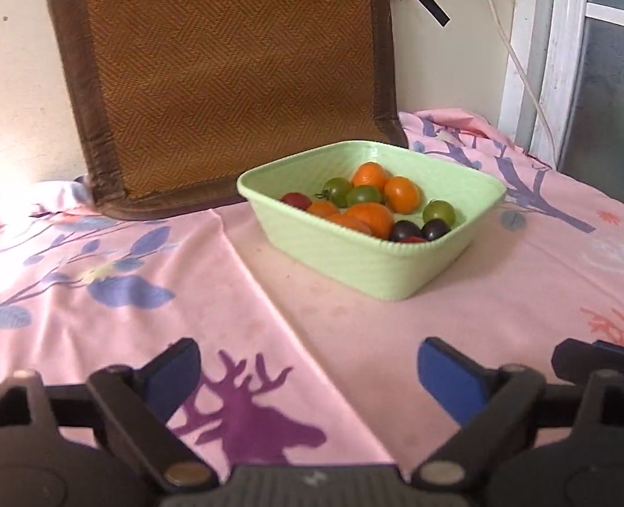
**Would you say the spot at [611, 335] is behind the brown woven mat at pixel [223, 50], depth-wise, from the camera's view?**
No

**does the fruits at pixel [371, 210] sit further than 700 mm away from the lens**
No

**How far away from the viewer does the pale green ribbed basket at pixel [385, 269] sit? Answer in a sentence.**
The depth of the pale green ribbed basket at pixel [385, 269] is 0.257 m.

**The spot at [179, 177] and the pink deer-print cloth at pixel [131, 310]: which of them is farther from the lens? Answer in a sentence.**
Of the spot at [179, 177] and the pink deer-print cloth at pixel [131, 310], the camera is farther from the spot at [179, 177].

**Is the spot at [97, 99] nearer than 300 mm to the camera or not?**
No

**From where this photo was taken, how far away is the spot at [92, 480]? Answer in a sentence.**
From where the picture was taken, the spot at [92, 480] is about 0.054 m away.

